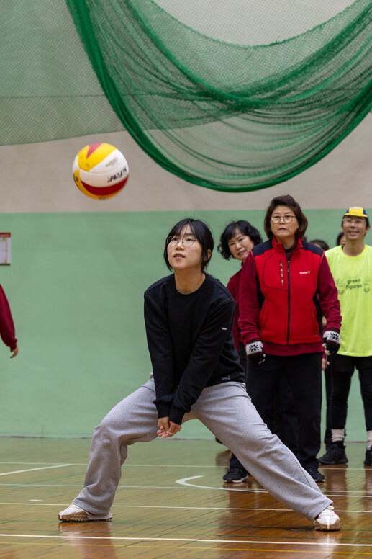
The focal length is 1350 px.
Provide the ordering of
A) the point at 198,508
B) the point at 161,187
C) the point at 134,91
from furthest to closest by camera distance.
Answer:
the point at 161,187 → the point at 134,91 → the point at 198,508

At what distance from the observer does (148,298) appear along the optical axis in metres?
6.21

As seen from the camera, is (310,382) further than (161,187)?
No

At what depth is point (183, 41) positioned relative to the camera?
10.5m

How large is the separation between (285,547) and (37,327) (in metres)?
8.92

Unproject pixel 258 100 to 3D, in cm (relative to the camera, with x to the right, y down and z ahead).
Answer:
(55, -135, 1019)

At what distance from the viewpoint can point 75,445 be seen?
12.6m

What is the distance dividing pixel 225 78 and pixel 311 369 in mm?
2863

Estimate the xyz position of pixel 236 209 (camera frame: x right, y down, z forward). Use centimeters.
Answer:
(50, -70, 1349)

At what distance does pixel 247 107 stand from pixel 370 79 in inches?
39.7

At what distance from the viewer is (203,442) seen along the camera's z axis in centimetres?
1303

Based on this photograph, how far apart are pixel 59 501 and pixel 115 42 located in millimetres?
4470

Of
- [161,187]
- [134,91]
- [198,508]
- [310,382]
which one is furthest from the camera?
[161,187]

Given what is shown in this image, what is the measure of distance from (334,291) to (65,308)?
225 inches

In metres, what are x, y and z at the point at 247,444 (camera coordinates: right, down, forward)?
(0.27, 0.71, 5.85)

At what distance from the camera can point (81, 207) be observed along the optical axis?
1398 centimetres

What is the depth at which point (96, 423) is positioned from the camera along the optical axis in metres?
13.6

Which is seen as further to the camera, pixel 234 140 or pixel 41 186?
pixel 41 186

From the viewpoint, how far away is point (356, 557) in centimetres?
499

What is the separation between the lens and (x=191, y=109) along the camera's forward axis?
415 inches

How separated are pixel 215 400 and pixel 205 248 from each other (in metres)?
0.69

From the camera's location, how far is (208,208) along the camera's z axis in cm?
1359
